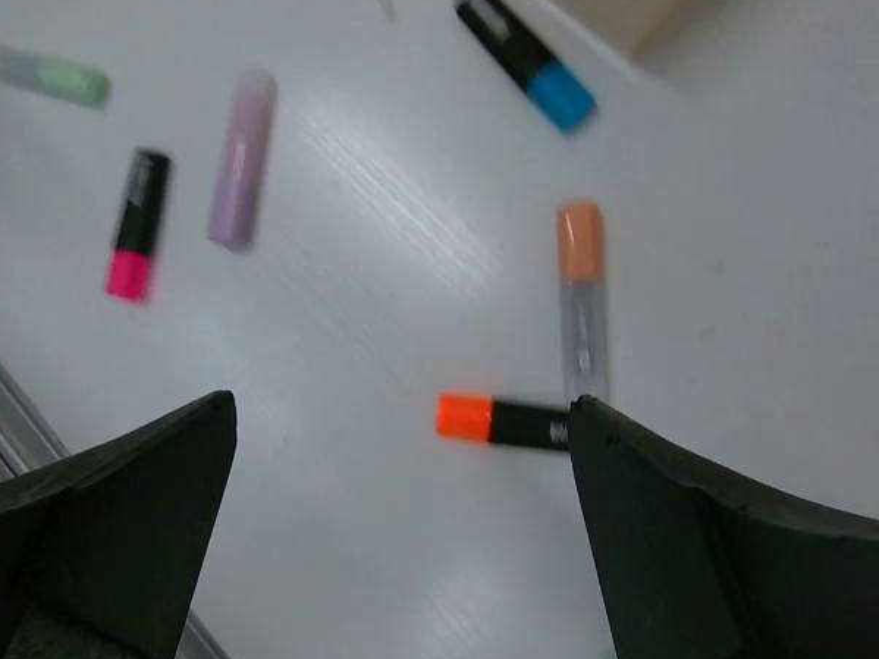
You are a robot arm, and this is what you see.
lateral delta fingertips to the orange marker located at x=580, y=219
I need it in m. Answer in a sentence.
Answer: The off-center distance of the orange marker located at x=580, y=219 from the gripper centerline is 0.094 meters right.
how far left or right do the fingers have to go to be in line with the mint-green highlighter located at x=75, y=82
I need it in m. Answer in a sentence.
Answer: The left/right gap between the gripper fingers and the mint-green highlighter located at x=75, y=82 measures 0.248 meters left.
How far does the pastel purple marker located at x=254, y=94 sit from the gripper fingertips (m)? Answer in a sentence.
Answer: The separation between the fingertips and the pastel purple marker located at x=254, y=94 measures 0.320 meters.
how far in front of the tool tip is the orange marker located at x=580, y=219, along the approach
I need it in m. Answer in a sentence.
Answer: The approach-axis offset between the TCP and the orange marker located at x=580, y=219 is 0.178 meters.
